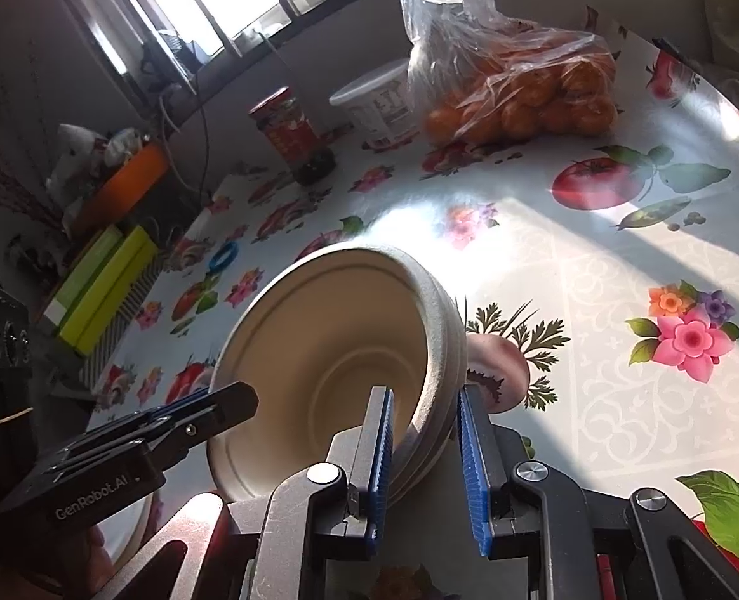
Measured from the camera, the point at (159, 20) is 58.1 centimetres away.
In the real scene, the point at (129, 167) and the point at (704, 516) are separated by 90.7 centimetres, point to point.
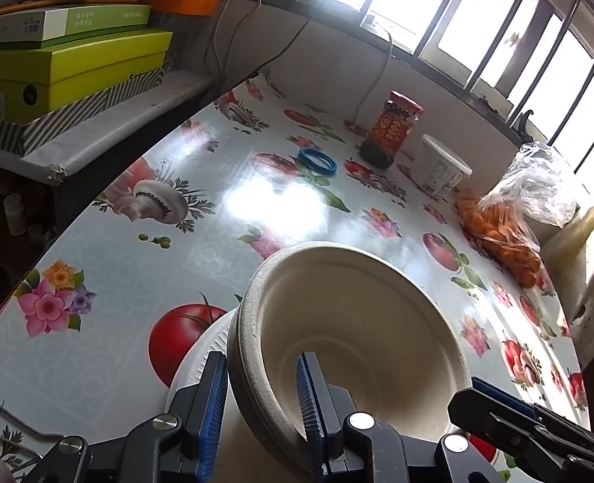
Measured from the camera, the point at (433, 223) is 47.4 centimetres away.
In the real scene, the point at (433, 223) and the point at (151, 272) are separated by 42.3 centimetres, point to point.
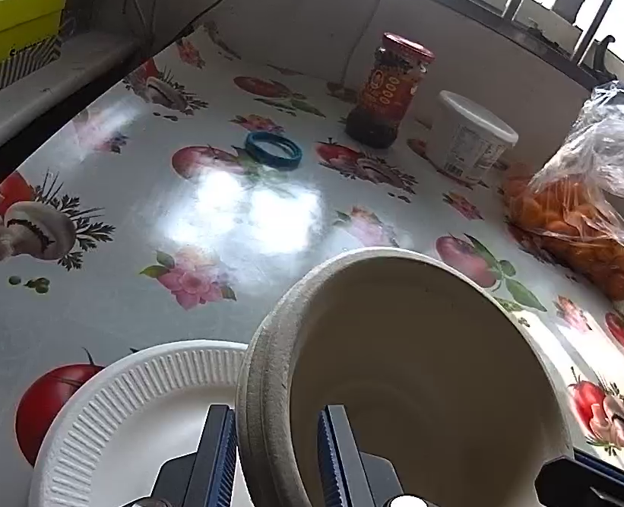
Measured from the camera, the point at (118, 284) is 25.5 centimetres away.
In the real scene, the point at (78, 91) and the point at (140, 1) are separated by 22.1 centimetres, point to point.
